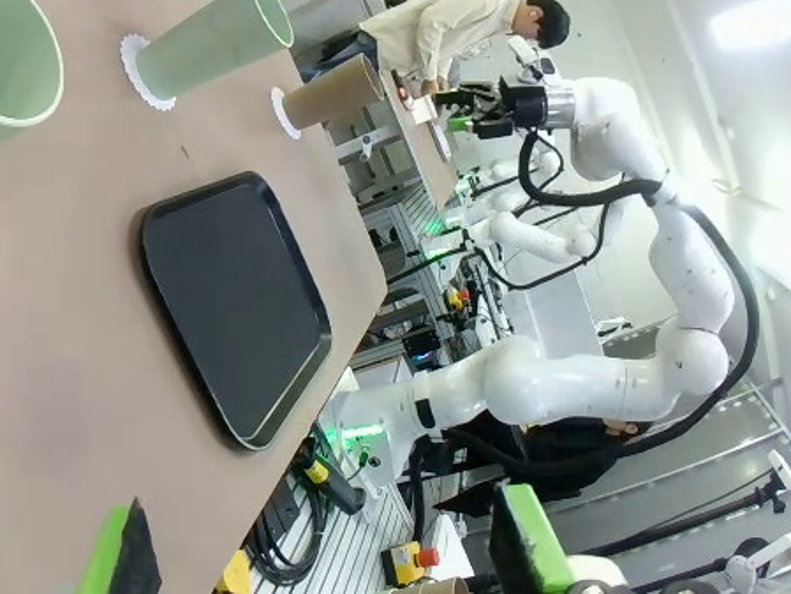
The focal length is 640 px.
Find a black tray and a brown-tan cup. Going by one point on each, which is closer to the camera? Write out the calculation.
Black tray: pixel (233, 284), depth ≈ 68.5 cm
Brown-tan cup: pixel (346, 89), depth ≈ 100.6 cm
Depths: 68.5 < 100.6
Answer: black tray
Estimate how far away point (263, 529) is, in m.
0.820
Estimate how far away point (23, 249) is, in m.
0.421
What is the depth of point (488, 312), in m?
2.946
